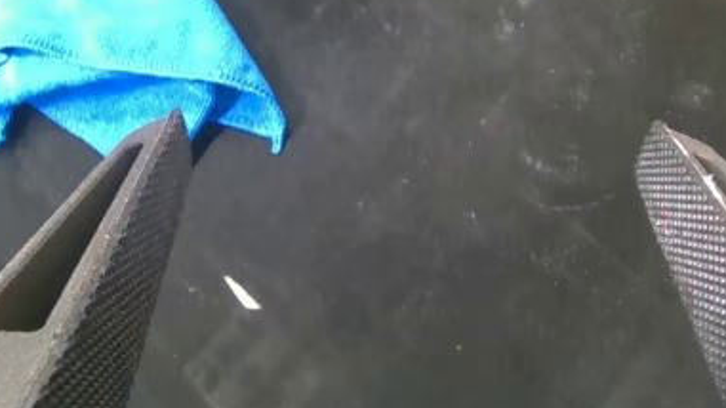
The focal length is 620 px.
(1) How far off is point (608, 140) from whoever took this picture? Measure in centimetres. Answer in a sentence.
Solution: The distance from the camera to point (608, 140) is 24.4 cm.
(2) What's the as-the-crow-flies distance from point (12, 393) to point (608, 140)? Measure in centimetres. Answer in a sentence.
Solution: The segment joining point (12, 393) and point (608, 140) has a length of 22.5 cm.
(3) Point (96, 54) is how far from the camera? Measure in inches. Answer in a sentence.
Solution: The estimated depth of point (96, 54) from the camera is 11.0 in.
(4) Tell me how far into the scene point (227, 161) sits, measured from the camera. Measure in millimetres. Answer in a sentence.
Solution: The camera sees point (227, 161) at a depth of 288 mm.
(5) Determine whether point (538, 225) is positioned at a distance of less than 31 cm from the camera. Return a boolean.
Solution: true
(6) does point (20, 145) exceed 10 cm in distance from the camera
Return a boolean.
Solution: true
